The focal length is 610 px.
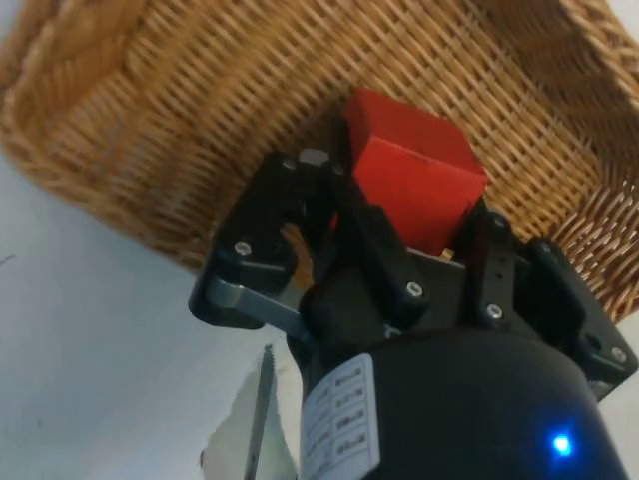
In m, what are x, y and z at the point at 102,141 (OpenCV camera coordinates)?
(-0.089, -0.044, 0.249)

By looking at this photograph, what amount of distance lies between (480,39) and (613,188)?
11.6cm

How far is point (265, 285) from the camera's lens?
0.501ft

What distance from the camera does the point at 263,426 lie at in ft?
1.385

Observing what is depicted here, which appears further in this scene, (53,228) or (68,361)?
(68,361)

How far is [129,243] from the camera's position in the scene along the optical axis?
32.2 centimetres

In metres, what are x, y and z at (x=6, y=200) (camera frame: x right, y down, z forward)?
(-0.153, -0.024, 0.298)

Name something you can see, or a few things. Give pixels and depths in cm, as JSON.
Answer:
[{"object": "cube", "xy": [413, 169], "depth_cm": 20.9}]

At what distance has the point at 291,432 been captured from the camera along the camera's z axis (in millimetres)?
424

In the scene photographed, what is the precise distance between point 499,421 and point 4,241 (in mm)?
282

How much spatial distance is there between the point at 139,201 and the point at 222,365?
0.161 metres

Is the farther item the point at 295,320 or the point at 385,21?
the point at 385,21

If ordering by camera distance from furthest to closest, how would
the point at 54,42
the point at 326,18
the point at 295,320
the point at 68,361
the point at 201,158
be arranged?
1. the point at 68,361
2. the point at 201,158
3. the point at 326,18
4. the point at 54,42
5. the point at 295,320

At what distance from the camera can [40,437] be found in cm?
39.5

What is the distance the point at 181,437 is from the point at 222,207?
0.206 m

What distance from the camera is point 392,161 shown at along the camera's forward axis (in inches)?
8.18

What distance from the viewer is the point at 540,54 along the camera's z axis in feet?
0.853

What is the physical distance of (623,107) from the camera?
9.89 inches
